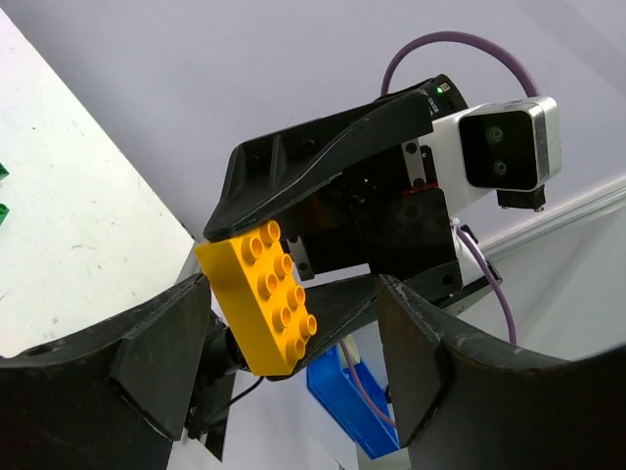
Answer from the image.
Could you estimate how far pixel <435, 316> is from the camera? Answer: ~98 millimeters
What's the z-distance of pixel <268, 165> from the camera? Answer: ~195 millimeters
Need the closer of pixel <583, 260> and pixel <426, 171> to the camera. Answer: Pixel <426, 171>
